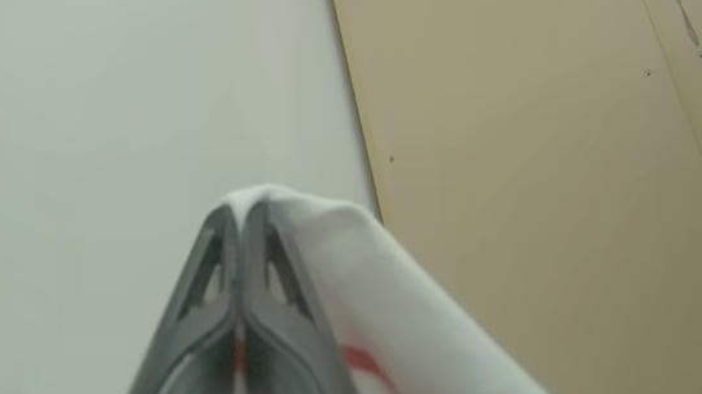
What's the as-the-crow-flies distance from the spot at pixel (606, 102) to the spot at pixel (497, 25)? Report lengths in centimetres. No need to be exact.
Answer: ~19 cm
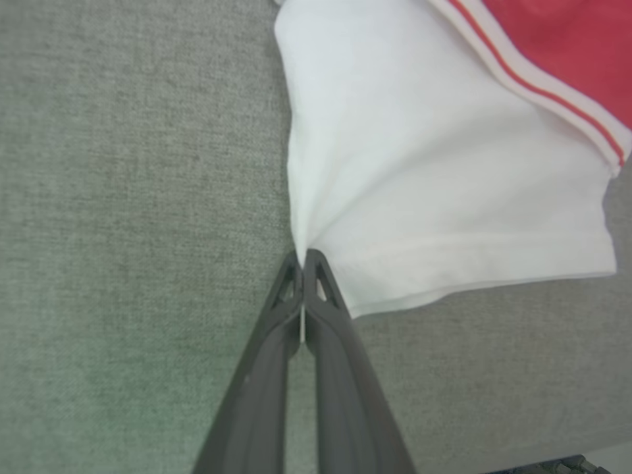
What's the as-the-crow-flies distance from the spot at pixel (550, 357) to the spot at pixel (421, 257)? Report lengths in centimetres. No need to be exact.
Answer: ~8 cm
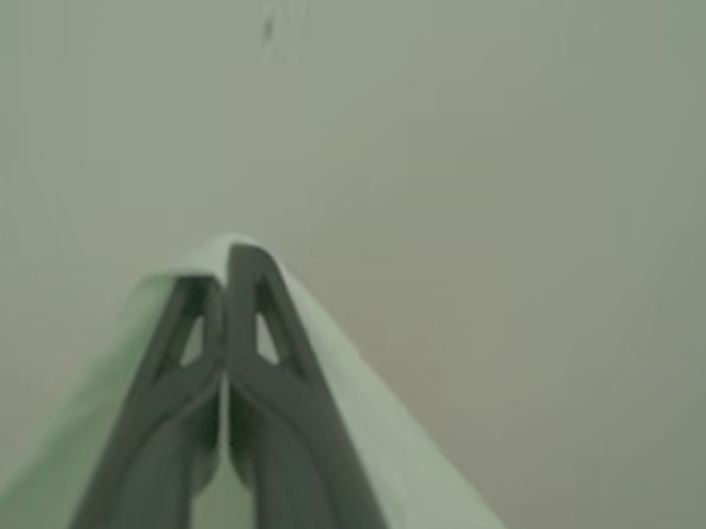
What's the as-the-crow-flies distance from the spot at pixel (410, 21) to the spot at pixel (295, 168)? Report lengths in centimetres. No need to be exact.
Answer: ~9 cm
